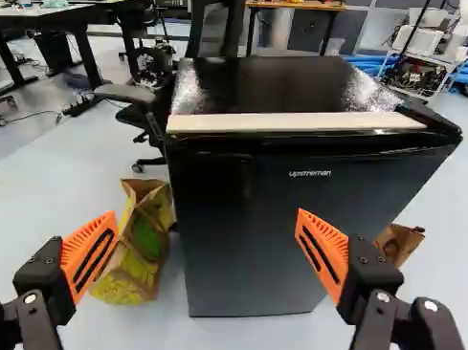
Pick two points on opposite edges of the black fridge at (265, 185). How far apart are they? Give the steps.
True size ≈ 44.6 cm
Edge pixels: (173, 187), (423, 184)
Size in pixels = sqrt((423 - 173)^2 + (187 - 184)^2) = 250 px
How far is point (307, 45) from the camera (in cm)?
284.1
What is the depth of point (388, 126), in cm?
35.8
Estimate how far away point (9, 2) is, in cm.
173.4
